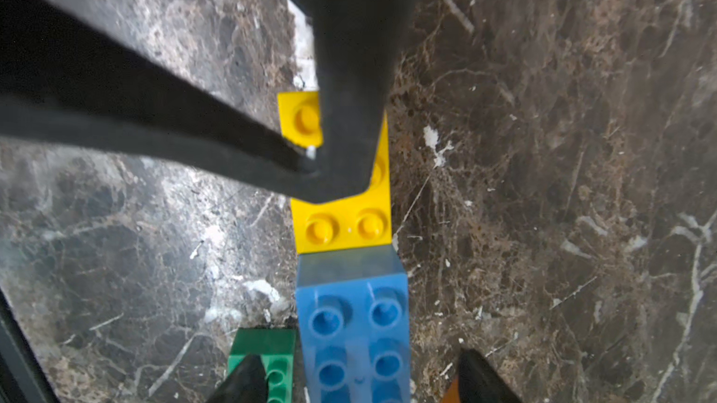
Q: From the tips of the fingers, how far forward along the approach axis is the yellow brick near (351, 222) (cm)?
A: ~2.4 centimeters
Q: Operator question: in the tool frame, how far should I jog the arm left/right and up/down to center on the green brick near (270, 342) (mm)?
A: left by 48 millimeters, down by 51 millimeters
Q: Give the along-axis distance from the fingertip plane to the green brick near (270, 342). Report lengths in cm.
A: ~5.1 centimeters
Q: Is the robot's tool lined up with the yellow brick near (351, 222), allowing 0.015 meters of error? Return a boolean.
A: false
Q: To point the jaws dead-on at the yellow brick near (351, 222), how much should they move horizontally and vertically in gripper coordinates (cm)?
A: left by 0.4 centimeters, up by 3.5 centimeters
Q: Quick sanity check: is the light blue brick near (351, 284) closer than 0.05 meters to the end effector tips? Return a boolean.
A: true
